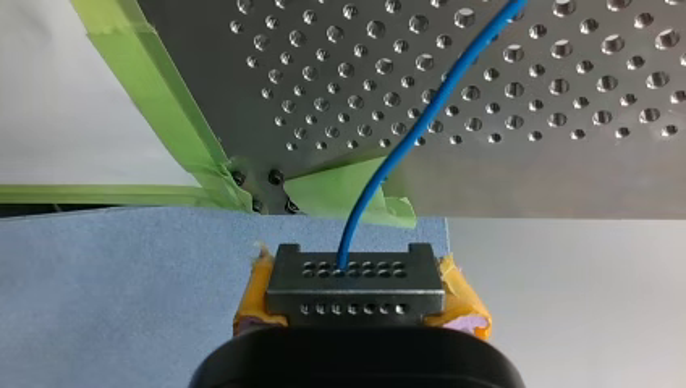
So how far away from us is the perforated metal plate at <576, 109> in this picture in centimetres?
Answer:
24.1 cm
